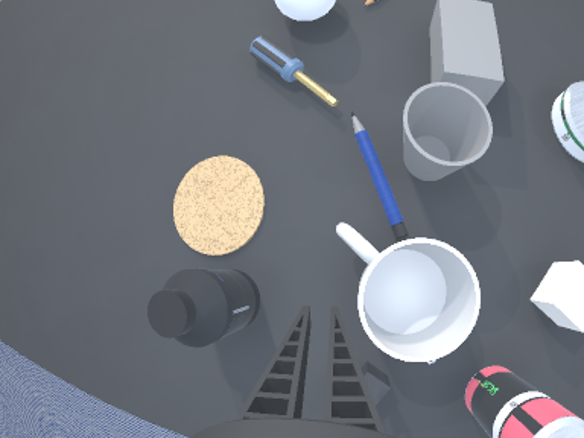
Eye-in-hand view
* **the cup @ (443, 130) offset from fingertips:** right 9.9 centimeters / up 7.1 centimeters / forward 16.2 centimeters
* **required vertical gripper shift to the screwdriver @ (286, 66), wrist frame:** up 12.7 centimeters
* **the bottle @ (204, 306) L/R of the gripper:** left
